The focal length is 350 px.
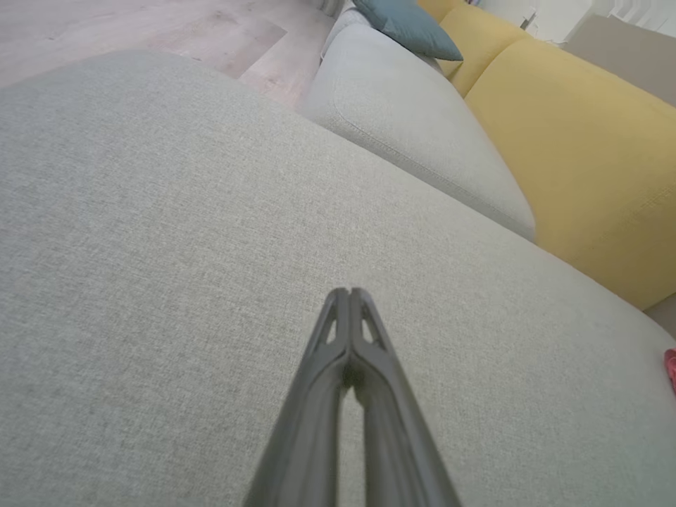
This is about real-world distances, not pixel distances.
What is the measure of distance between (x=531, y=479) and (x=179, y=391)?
0.234m

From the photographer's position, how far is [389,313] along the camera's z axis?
253 mm

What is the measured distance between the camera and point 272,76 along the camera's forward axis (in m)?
1.501

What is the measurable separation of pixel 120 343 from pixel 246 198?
5.44 inches

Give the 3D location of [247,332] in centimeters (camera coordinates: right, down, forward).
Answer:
(-5.1, 4.5, 19.4)

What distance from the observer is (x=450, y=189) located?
683 mm

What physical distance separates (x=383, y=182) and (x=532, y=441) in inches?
11.40

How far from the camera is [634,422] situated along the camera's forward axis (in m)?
0.311

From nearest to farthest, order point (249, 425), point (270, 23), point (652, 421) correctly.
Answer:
point (249, 425), point (652, 421), point (270, 23)

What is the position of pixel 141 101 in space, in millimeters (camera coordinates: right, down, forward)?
(-169, -131, 301)

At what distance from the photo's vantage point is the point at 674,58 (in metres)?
1.005

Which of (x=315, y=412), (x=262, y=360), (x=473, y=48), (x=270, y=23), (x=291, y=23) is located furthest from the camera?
(x=291, y=23)

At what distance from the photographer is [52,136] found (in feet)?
0.755

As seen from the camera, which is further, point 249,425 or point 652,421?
point 652,421

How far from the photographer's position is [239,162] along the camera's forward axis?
11.61 inches

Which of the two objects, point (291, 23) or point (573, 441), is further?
point (291, 23)

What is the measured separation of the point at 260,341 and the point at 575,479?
25.4 centimetres

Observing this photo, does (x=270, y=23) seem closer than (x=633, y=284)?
No

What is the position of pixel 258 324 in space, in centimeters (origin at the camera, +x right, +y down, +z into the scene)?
(-4.6, 4.2, 20.0)

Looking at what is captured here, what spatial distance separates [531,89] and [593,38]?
0.632 m

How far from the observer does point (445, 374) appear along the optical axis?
0.239 meters

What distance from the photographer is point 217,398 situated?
0.167 meters

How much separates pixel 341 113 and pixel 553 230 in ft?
1.793
